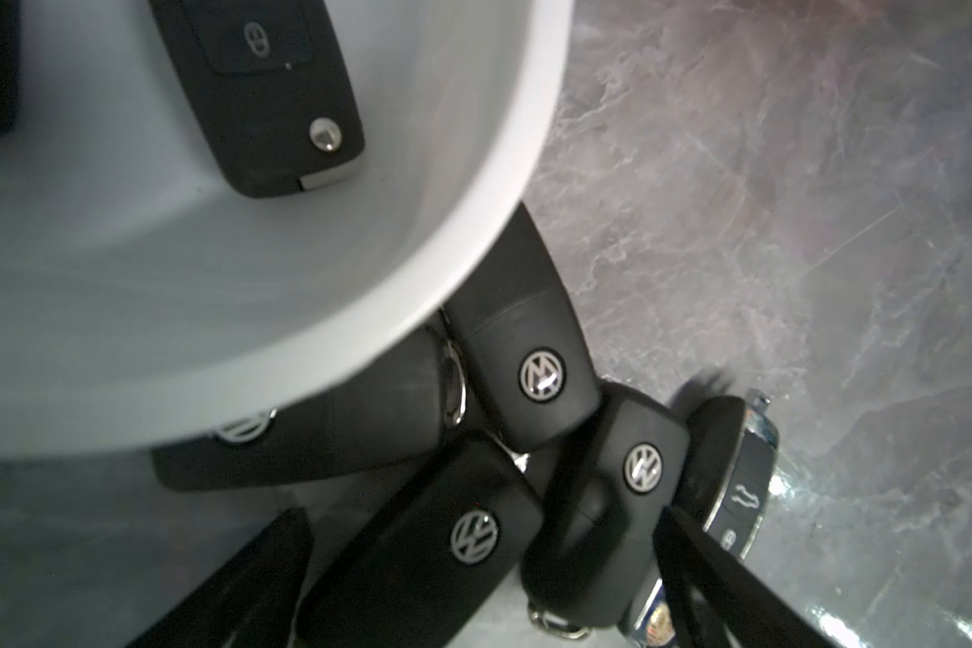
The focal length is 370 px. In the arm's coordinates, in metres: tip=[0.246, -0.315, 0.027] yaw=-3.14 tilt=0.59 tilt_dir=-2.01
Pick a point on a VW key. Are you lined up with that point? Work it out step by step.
VW key: at (470, 534)
Spot straight below the gripper: (489, 527)
Offset right in the image ≈ -0.006 m
Offset up in the image ≈ 0.001 m
Image right, in the arm's axes = (cos(yaw), sin(yaw)) = (cos(-3.14), sin(-3.14)) = (-1.000, -0.002)
Image up, in the arm's axes = (-sin(yaw), cos(yaw)) = (0.002, -1.000)
Move = offset right × image right + offset up × image up = -0.006 × (-1.000, -0.002) + 0.001 × (0.002, -1.000) = (0.006, -0.001) m
Target = tip + move = (0.246, -0.315) + (0.006, -0.001) = (0.252, -0.316) m
Length of the move = √(0.006² + (-0.001)²) = 0.006 m
Lined up (within 0.02 m)? 0.006 < 0.02, so yes
